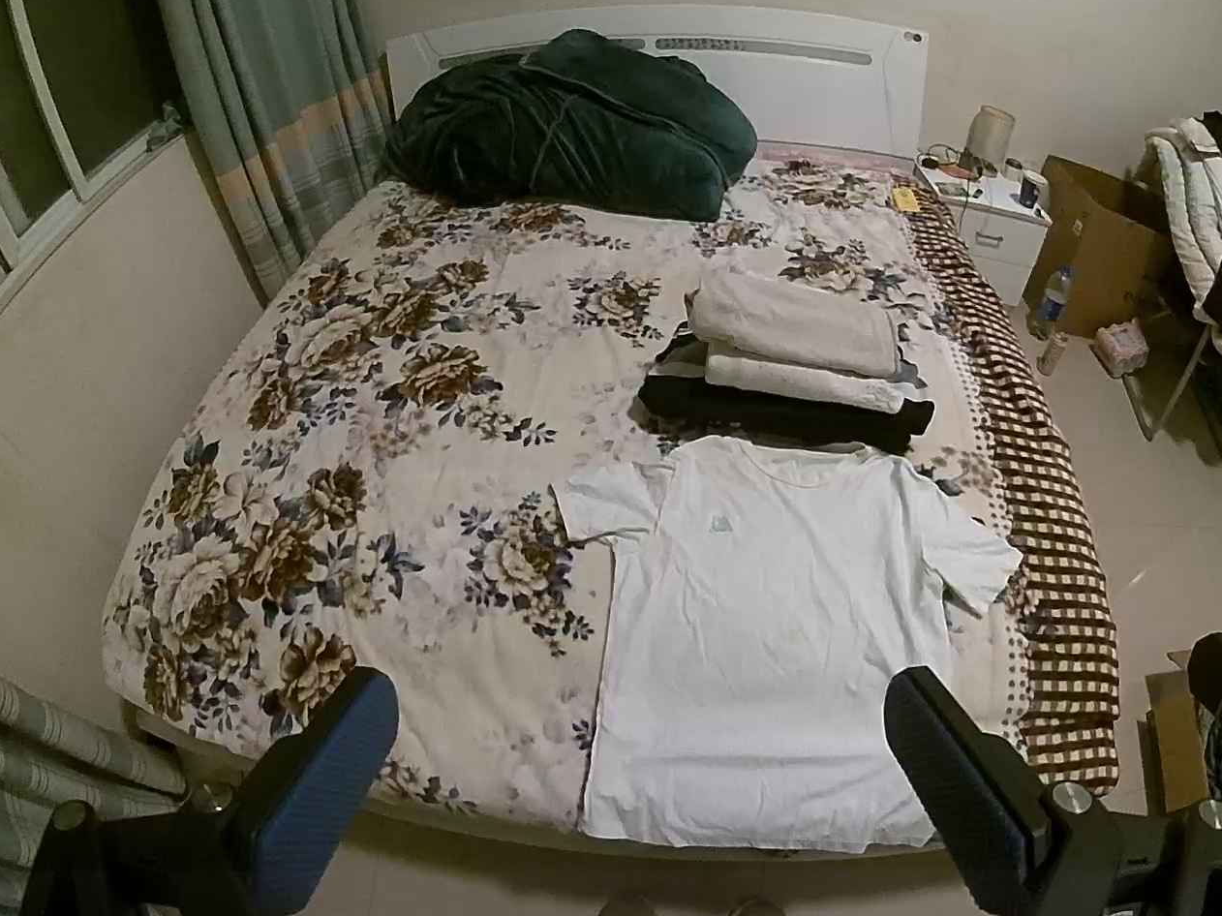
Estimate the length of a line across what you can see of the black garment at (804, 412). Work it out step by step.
Real span ≈ 40.2 cm
Opposite edges: (652, 366), (909, 445)
Span in pixels = √((909 - 652)² + (445 - 366)²) = 269 px
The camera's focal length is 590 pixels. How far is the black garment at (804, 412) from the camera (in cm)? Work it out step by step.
Distance = focal length × real span / span in pixels = 590 × 40.2 / 269 = 88.2 cm
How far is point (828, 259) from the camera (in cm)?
114.4
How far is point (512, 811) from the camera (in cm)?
60.2
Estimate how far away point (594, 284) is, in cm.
110.1
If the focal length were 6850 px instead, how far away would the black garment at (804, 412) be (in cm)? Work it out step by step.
Distance = focal length × real span / span in pixels = 6850 × 40.2 / 269 = 1023.7 cm
